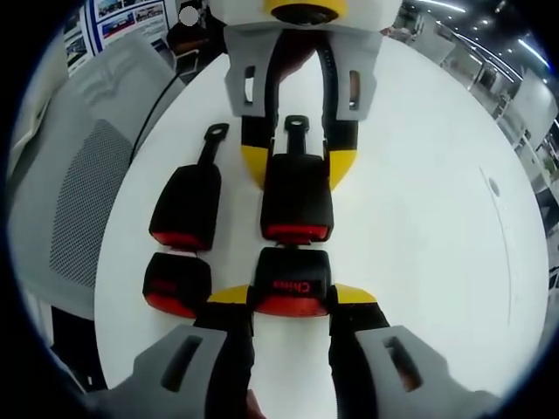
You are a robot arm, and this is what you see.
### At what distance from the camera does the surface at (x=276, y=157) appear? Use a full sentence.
From the lens, the surface at (x=276, y=157) is about 15.4 cm away.

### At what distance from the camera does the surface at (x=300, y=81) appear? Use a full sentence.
From the lens, the surface at (x=300, y=81) is about 27.6 cm away.

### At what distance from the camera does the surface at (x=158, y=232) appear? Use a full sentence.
From the lens, the surface at (x=158, y=232) is about 11.8 cm away.

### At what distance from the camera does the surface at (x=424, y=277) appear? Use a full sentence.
From the lens, the surface at (x=424, y=277) is about 13.1 cm away.

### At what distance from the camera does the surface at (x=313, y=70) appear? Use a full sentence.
From the lens, the surface at (x=313, y=70) is about 30.5 cm away.

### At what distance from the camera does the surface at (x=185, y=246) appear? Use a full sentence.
From the lens, the surface at (x=185, y=246) is about 12.9 cm away.

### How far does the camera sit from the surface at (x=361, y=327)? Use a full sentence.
Relative to the camera, the surface at (x=361, y=327) sits at a depth of 6.4 cm.

